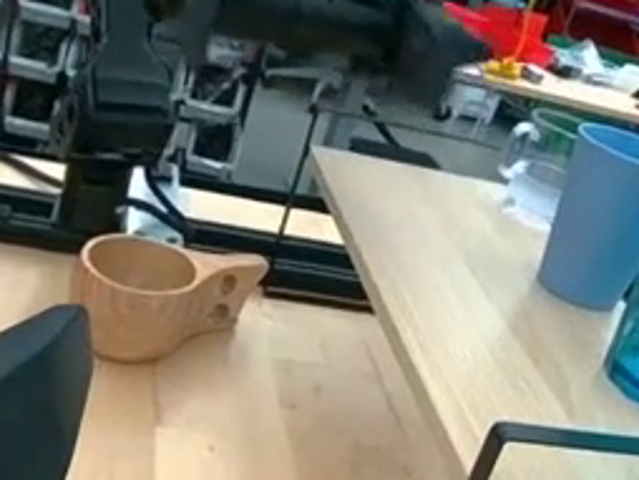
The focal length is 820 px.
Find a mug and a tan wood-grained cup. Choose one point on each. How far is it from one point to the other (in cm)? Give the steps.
Mug: pixel (534, 197), depth ≈ 65.7 cm
Tan wood-grained cup: pixel (159, 292), depth ≈ 55.9 cm
Offset across the image ≈ 29.3 cm
Depth offset = 65.7 − 55.9 = 9.8 cm
Total distance = √(offset across the image² + depth offset²) = √(29.3² + 9.8²) = 30.9 cm
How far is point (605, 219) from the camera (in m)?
0.505
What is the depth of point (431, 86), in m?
0.478
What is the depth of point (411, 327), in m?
0.444
